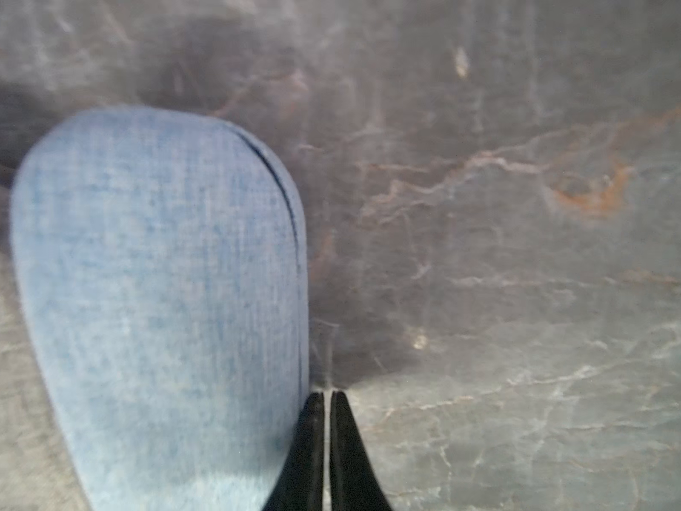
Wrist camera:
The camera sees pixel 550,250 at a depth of 8.9 cm.
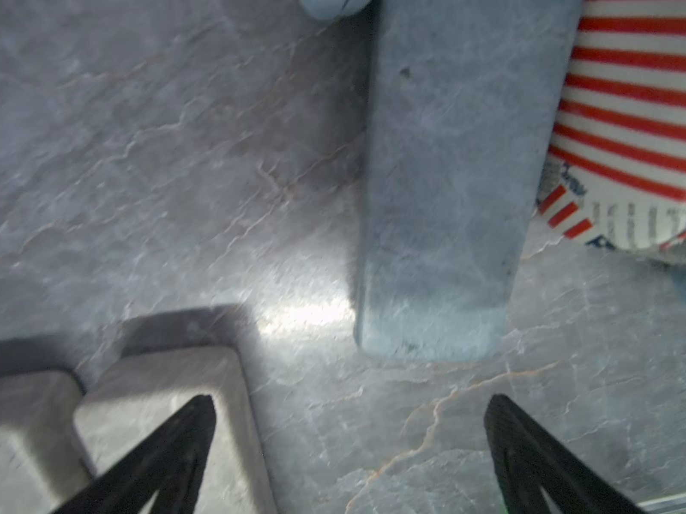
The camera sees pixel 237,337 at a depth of 16.1 cm.
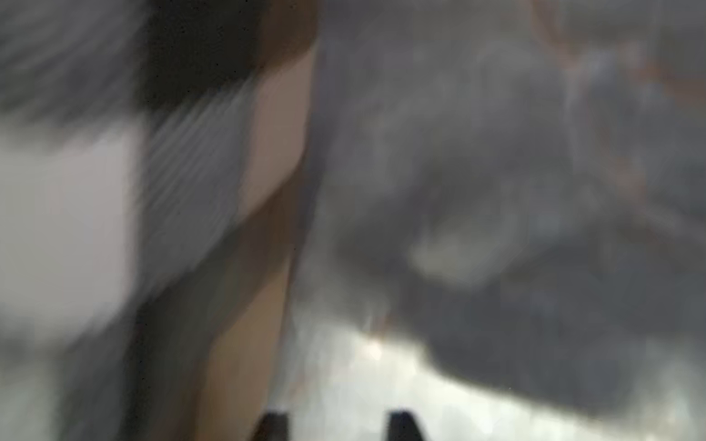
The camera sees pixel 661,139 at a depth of 8.7 cm.
